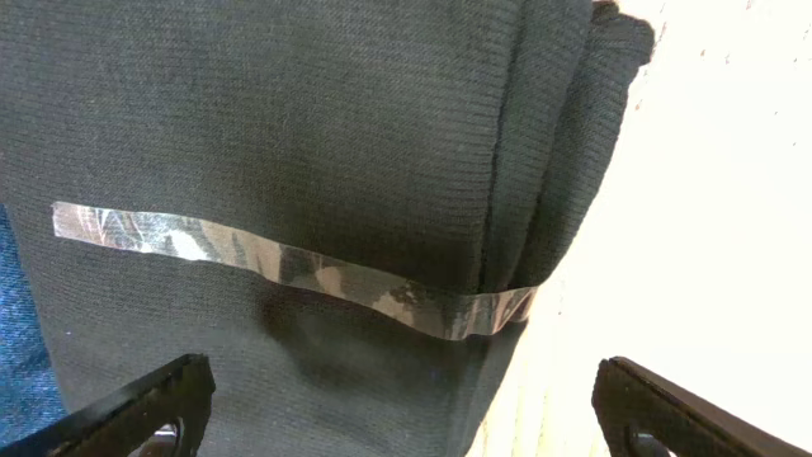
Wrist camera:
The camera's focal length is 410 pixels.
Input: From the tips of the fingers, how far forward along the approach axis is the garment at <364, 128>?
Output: Approx. 18 mm.
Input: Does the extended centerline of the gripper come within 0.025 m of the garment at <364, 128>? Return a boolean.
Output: False
